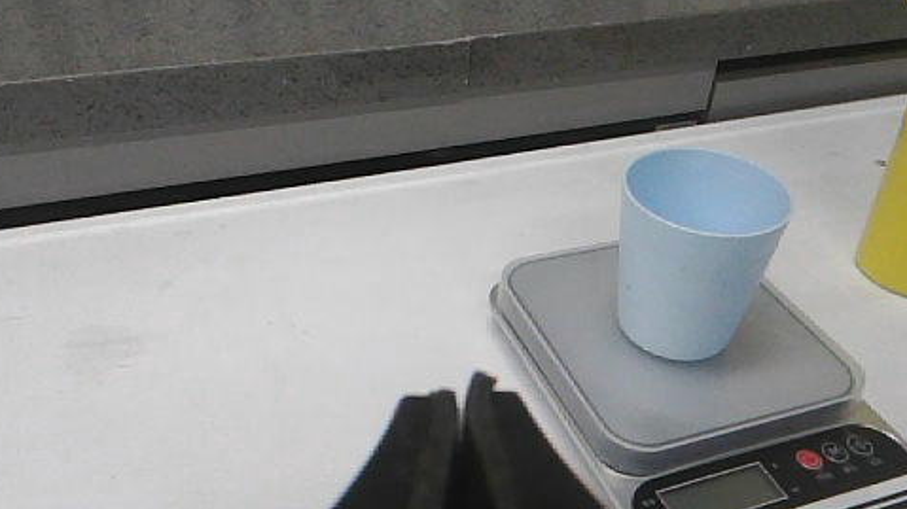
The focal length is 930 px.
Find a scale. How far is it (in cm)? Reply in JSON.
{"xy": [748, 462], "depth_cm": 41.8}
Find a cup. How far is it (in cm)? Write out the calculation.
Pixel: (703, 210)
Opposite edges: (695, 359), (710, 152)
Apparent size = sqrt((710 - 695)**2 + (359 - 152)**2) = 208 px
True size ~ 10.0 cm
Depth = focal length * true size / apparent size = 930 * 10.0 / 208 = 44.7 cm
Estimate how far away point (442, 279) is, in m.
0.552
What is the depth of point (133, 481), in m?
0.417
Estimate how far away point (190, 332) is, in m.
0.501
